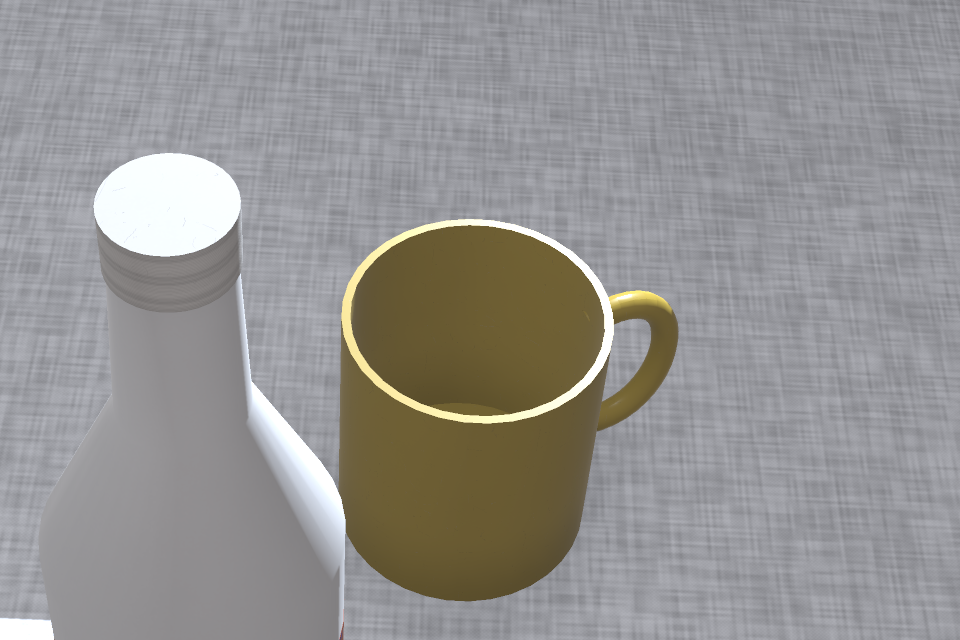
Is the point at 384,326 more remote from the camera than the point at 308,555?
yes
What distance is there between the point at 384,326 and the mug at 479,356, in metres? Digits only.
0.049
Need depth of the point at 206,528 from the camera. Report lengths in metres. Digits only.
0.449
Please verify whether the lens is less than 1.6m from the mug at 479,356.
yes
